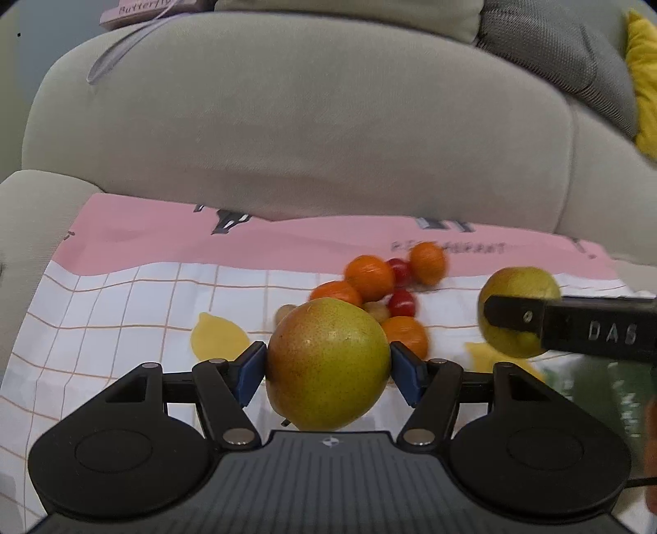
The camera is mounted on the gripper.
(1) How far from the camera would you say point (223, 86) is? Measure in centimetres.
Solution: 31.0 cm
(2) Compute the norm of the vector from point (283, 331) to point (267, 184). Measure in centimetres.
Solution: 28.1 cm
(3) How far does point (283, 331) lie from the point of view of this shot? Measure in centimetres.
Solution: 13.1 cm
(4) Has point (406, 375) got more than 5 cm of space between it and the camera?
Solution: yes
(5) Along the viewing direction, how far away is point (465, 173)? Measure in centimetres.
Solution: 38.5 cm
